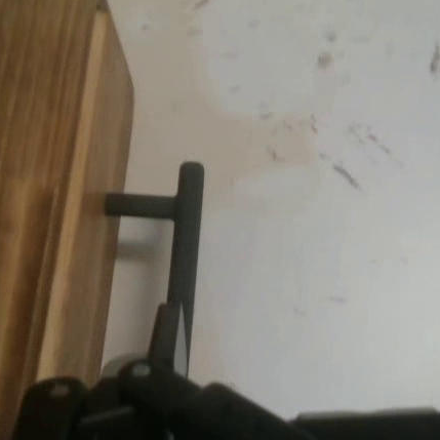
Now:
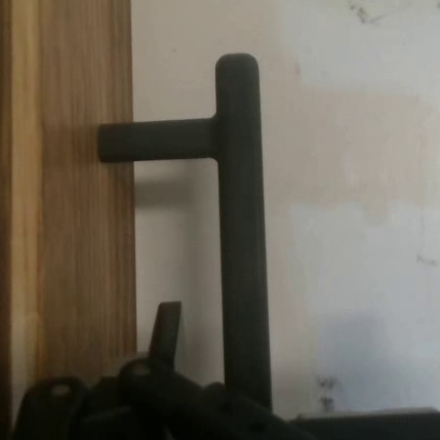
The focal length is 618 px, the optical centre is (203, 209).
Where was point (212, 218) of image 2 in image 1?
[166, 270]
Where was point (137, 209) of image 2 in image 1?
[116, 259]
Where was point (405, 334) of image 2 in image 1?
[283, 358]
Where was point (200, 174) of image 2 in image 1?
[159, 240]
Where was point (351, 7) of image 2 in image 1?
[268, 150]
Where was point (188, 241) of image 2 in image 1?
[147, 283]
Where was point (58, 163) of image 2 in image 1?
[89, 202]
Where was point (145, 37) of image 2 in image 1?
[136, 151]
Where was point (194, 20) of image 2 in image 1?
[169, 144]
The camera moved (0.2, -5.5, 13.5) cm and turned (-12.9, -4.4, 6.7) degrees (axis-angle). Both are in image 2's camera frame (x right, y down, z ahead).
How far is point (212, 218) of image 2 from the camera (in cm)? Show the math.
In image 1: (166, 270)
Lens distortion: small
Corrected for the turn = (166, 270) rotated by (12.9, 4.4, -6.7) degrees = (213, 132)
Parallax in y = 132 - 218 = -86 px
Pixels from centre = 132 - 209 = -77 px
Depth = (focal length * move down - pixels from centre * move ahead) / parallax = (618 * (-5.5) - (-77) * 13.5) / (-86) = (-3399 - (-1039.5)) / (-86) = -2359.5 / (-86) = 27.4 cm
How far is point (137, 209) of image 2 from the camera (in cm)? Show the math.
In image 1: (116, 259)
Lens distortion: small
Corrected for the turn = (116, 259) rotated by (12.9, 4.4, -6.7) degrees = (162, 127)
Parallax in y = 127 - 209 = -82 px
Pixels from centre = 127 - 209 = -82 px
Depth = (focal length * move down - pixels from centre * move ahead) / parallax = (618 * (-5.5) - (-82) * 13.5) / (-82) = (-3399 - (-1107)) / (-82) = -2292 / (-82) = 28.0 cm
